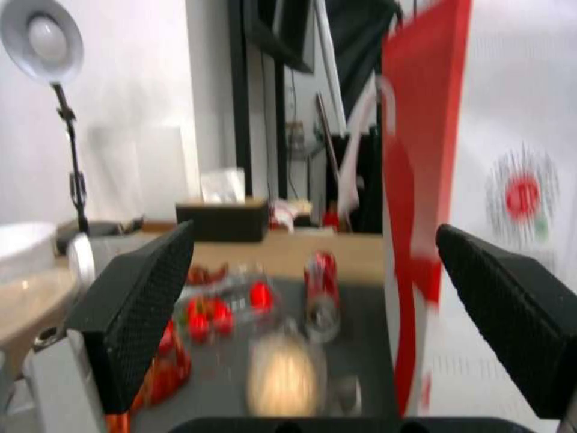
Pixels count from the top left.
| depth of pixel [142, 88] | 83 centimeters |
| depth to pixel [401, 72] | 24 centimeters |
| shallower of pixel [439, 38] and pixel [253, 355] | Pixel [439, 38] |
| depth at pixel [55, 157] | 94 centimeters |
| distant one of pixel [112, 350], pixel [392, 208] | Pixel [392, 208] |
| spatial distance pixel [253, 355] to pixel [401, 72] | 25 centimeters |
